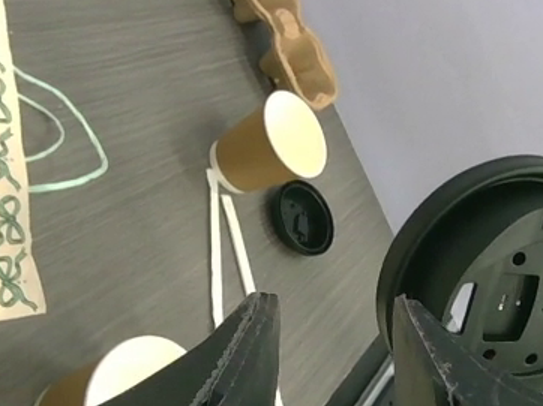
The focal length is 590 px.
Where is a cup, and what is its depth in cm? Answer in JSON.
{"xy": [275, 146], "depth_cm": 53.8}
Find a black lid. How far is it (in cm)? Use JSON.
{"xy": [302, 216], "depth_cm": 68.5}
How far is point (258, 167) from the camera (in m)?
0.562
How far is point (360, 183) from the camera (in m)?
0.832
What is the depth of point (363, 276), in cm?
77.1
